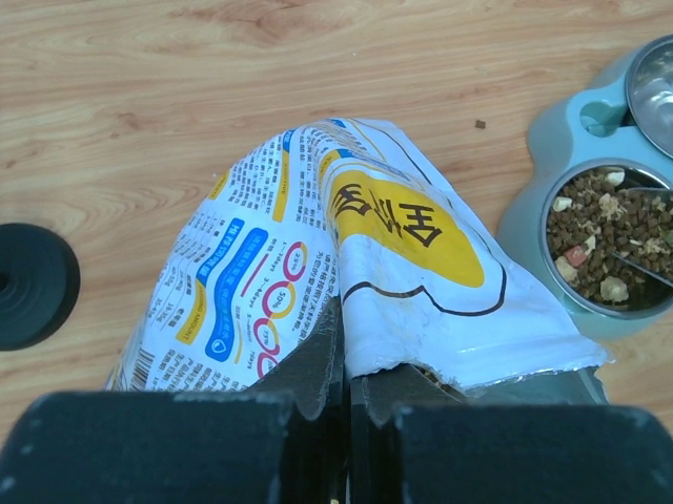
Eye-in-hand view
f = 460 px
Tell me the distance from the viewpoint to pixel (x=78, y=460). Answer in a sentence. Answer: Pixel (x=78, y=460) has a depth from the camera of 1.2 inches.
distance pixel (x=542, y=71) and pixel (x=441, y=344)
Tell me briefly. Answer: Straight-line distance, pixel (x=542, y=71) to pixel (x=441, y=344): 16.5 inches.
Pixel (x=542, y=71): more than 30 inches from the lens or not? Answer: no
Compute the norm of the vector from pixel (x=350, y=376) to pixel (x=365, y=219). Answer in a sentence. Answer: Measured in 3D, the distance from pixel (x=350, y=376) to pixel (x=365, y=219) is 2.8 inches.
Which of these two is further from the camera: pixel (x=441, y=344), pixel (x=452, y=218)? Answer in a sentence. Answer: Between pixel (x=441, y=344) and pixel (x=452, y=218), the greater distance from the camera belongs to pixel (x=452, y=218).
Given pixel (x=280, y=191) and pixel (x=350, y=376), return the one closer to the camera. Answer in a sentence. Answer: Looking at pixel (x=280, y=191) and pixel (x=350, y=376), what sits nearer the lens is pixel (x=350, y=376).
